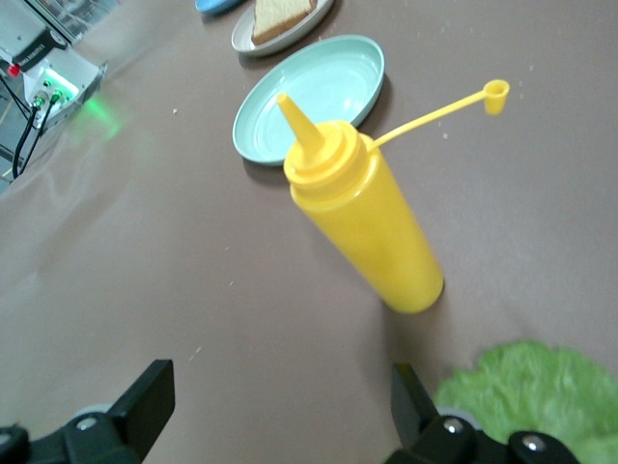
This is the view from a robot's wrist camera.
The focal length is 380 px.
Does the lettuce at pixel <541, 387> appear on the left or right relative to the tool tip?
right

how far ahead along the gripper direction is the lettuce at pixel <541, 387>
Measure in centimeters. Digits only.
3.4

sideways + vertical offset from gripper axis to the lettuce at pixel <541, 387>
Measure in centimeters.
right by 13.7; down by 2.8

